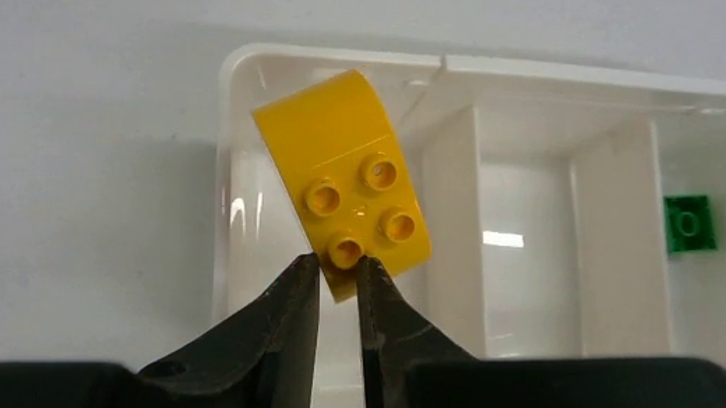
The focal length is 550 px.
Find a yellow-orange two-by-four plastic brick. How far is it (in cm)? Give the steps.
Location: (328, 134)
Edge pixels: (307, 88), (390, 273)
Size in pixels = √((390 - 307)² + (273 - 88)²) = 203 px
True size ≈ 5.5 cm
Depth = focal length × true size / size in pixels = 550 × 5.5 / 203 = 14.9 cm
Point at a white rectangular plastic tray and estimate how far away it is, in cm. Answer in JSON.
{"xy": [546, 165], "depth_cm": 30.4}
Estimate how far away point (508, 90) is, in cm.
21.9
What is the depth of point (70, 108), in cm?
26.0
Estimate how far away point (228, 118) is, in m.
0.183
